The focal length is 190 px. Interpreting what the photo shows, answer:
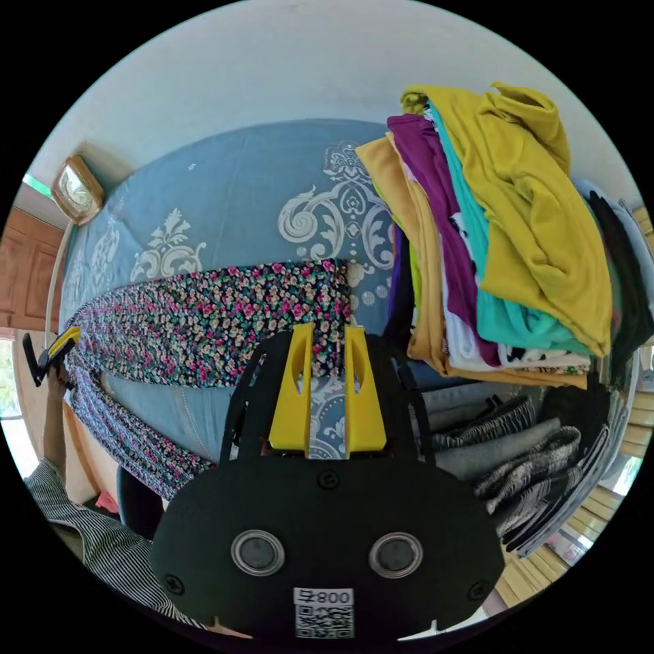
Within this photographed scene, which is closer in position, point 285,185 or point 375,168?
point 375,168

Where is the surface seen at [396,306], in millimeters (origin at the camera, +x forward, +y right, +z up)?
(167, 65, 24)

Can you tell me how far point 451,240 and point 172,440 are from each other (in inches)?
16.61

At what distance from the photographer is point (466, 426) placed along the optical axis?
142 mm

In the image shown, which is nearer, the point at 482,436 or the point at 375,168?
the point at 482,436

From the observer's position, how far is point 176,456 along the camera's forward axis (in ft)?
0.687

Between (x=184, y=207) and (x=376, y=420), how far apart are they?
39.9 centimetres

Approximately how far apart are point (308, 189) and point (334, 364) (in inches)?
9.36

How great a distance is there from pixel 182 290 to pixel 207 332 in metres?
0.083

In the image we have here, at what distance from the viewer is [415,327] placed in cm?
14.0

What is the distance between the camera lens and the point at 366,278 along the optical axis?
0.708ft

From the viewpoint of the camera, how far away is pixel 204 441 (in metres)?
0.216

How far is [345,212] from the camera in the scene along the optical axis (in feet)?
0.725

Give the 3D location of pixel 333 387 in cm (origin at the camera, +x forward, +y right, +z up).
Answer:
(21.0, 0.9, -6.2)

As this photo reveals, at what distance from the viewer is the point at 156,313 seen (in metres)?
0.230

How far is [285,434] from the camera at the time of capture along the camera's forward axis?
2.40 inches

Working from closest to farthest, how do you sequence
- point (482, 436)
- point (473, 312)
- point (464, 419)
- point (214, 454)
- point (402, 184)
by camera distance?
point (473, 312) → point (482, 436) → point (402, 184) → point (464, 419) → point (214, 454)

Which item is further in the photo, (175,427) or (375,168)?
(175,427)

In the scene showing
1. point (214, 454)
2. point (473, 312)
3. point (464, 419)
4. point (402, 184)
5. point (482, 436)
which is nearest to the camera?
point (473, 312)

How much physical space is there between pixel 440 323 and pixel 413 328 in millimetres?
37

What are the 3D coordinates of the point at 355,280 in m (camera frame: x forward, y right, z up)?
(0.216, 0.035, 0.061)

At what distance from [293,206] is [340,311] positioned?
0.160m

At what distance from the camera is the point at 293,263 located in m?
0.221
